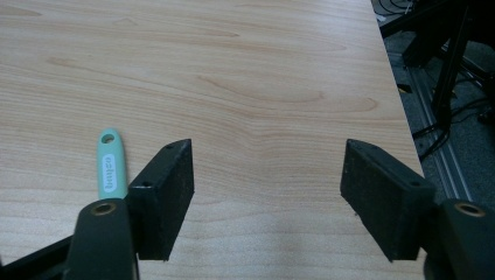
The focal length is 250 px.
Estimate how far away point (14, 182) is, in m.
0.14
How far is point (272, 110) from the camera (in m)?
0.18
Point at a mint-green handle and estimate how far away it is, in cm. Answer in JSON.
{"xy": [110, 158], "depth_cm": 14.8}
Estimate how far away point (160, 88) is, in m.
0.19
